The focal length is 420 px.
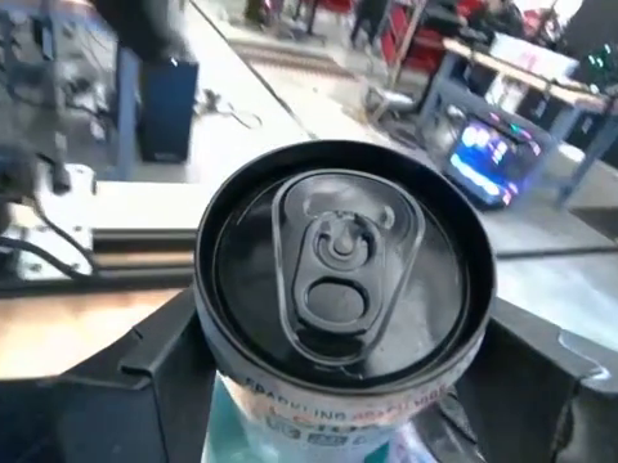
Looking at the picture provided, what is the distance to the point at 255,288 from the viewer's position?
79 mm

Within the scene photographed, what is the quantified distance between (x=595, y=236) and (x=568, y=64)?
1.222 meters

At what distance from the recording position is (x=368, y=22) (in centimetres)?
426.0

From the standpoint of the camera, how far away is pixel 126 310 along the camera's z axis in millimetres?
359

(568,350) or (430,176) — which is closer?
(568,350)

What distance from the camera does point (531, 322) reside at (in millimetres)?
79

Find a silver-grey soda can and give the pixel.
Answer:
(343,288)

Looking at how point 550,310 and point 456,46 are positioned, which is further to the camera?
point 456,46

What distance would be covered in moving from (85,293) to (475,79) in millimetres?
3659

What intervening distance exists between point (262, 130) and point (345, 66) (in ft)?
6.974

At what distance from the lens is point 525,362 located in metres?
0.071

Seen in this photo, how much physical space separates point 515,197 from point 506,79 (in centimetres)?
92.6

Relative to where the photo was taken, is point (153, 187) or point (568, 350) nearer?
point (568, 350)

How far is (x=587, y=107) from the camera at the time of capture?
2743 mm

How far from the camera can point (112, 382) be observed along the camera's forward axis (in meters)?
0.056

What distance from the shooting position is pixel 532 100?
306.5cm

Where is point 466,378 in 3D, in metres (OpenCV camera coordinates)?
(0.034, 0.031, 0.090)

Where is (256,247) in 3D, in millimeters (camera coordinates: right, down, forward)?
(-11, 3, 84)
